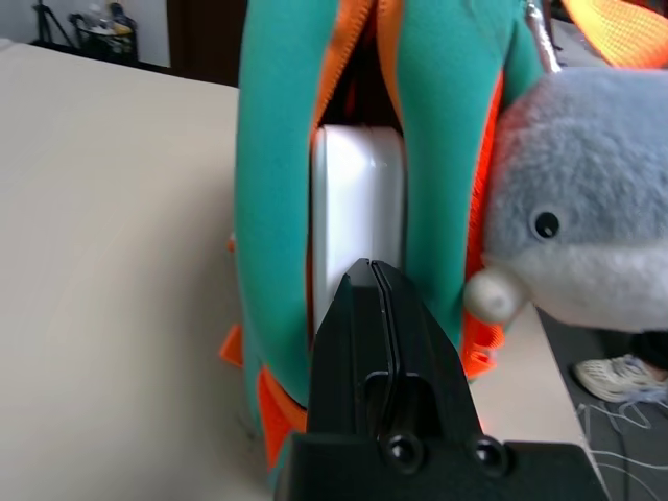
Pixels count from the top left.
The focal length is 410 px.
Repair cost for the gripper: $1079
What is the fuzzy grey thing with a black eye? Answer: A plush toy
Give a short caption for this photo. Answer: Gripper reaching into a teal and orange bag
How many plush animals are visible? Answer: There is one plush animal.
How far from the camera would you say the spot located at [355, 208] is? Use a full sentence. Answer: Relative to the camera, the spot located at [355, 208] sits at a depth of 5.1 in.
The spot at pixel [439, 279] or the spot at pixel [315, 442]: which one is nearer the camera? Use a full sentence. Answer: Measured from the camera, the closer of the spot at pixel [439, 279] and the spot at pixel [315, 442] is the spot at pixel [315, 442].
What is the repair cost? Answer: $1079
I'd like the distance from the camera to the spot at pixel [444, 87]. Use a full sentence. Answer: The spot at pixel [444, 87] is at a depth of 4.5 in.
